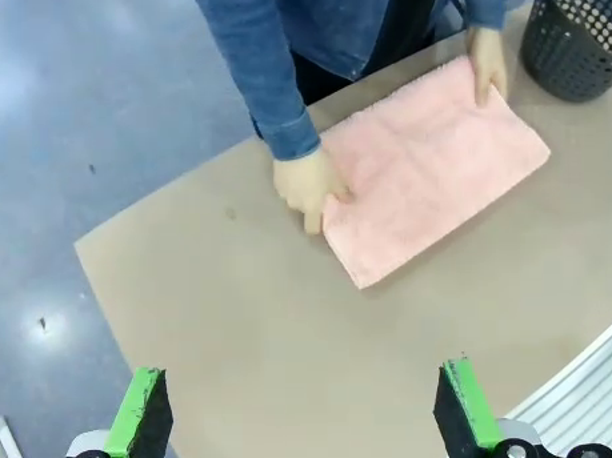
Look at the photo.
### Would the test x > width / 2 evaluate to true for the dark perforated plastic basket at <595, 20>?
yes

### Someone directly behind the camera, looking where it looks, wants to face the dark perforated plastic basket at <595, 20>. Should they turn left or right?
right

